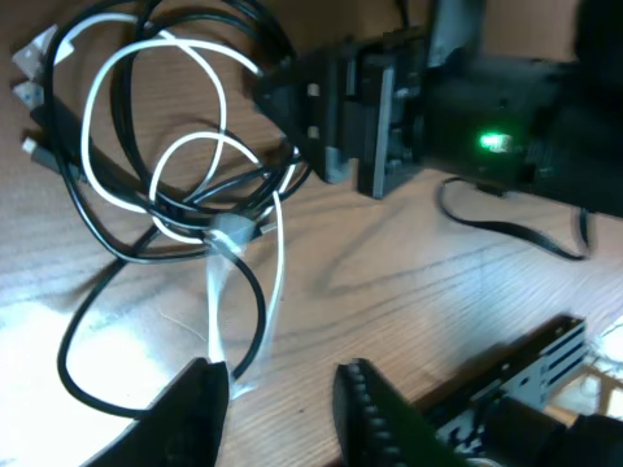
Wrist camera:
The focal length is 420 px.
Query: Which one is farther, camera-wise: the point at column 536, row 243 or the point at column 613, row 212?
Result: The more distant is the point at column 536, row 243.
Query: What's the camera's distance to the point at column 392, row 241?
Result: 36.0 cm or so.
Query: What distance is the point at column 526, row 201 from the camera at?
Result: It's about 46.6 cm away.
Query: Depth of the point at column 317, row 121 from the viewer?
Result: 20.2 cm, roughly.
